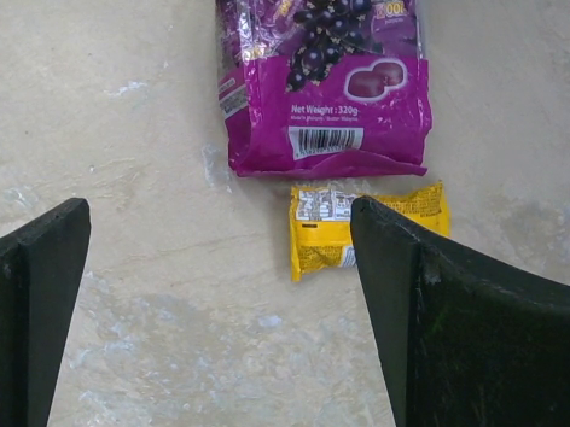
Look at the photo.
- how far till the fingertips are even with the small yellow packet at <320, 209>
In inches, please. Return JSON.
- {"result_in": 3}
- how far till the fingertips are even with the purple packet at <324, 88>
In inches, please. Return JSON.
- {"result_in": 5}
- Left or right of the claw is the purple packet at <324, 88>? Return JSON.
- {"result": "right"}
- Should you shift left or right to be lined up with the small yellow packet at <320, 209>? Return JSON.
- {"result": "right"}
